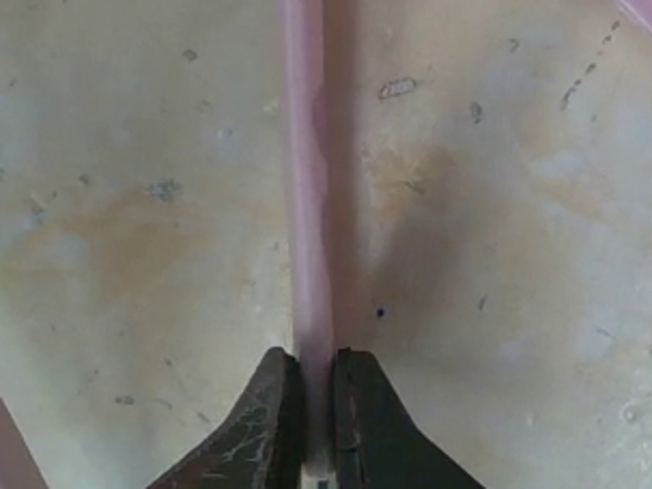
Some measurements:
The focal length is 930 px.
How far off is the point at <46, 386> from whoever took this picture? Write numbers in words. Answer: seven inches
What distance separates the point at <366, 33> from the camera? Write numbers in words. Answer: six inches
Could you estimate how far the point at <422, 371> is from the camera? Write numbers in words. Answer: six inches
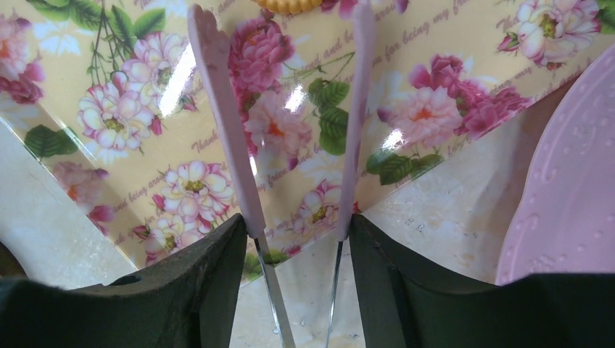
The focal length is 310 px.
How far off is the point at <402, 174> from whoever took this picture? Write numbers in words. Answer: six inches
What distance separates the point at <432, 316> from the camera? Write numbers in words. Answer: two inches
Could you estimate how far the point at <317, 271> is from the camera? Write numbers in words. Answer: seven inches
